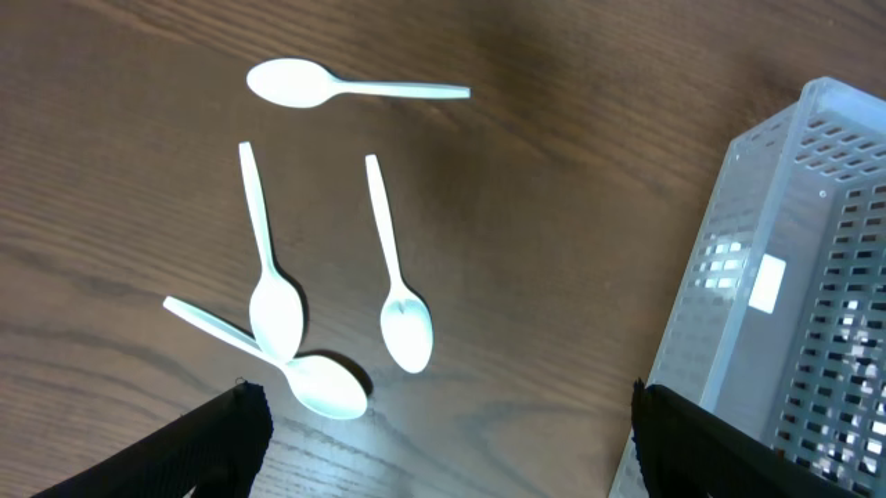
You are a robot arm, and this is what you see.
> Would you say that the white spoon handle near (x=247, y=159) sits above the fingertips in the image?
Yes.
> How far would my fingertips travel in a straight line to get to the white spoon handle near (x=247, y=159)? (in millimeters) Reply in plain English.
The white spoon handle near (x=247, y=159) lies roughly 309 mm from the fingertips.
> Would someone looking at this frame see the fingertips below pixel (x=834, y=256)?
Yes.
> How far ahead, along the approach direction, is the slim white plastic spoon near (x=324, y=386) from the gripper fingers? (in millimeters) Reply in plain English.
The forward offset of the slim white plastic spoon near (x=324, y=386) from the gripper's fingertips along the tool axis is 179 mm.
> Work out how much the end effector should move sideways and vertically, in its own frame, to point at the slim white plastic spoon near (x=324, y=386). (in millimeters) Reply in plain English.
In the end effector's frame, pointing the fingers straight at the slim white plastic spoon near (x=324, y=386) calls for a shift of 90 mm to the left and 163 mm down.
